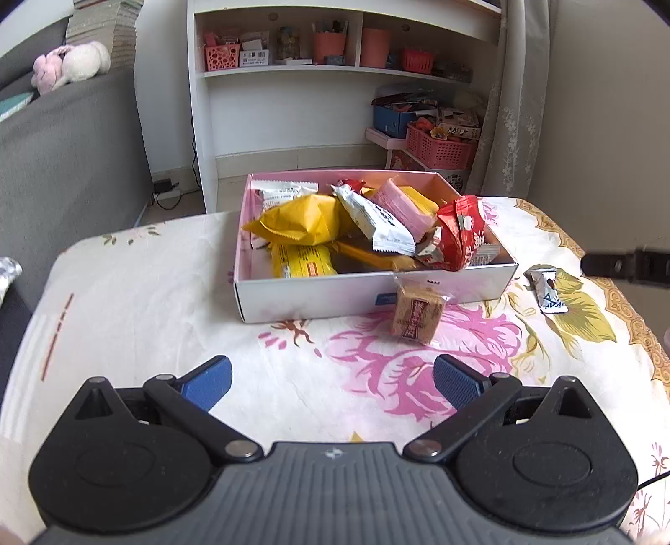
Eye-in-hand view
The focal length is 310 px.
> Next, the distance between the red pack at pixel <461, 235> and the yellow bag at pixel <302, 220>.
11.7 cm
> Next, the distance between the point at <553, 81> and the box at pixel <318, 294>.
102.5 cm
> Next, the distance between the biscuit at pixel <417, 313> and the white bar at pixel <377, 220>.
8.0 cm
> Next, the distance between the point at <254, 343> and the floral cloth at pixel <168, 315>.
8.6 cm
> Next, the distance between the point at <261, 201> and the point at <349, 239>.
10.8 cm
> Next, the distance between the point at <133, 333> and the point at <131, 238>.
15.2 cm
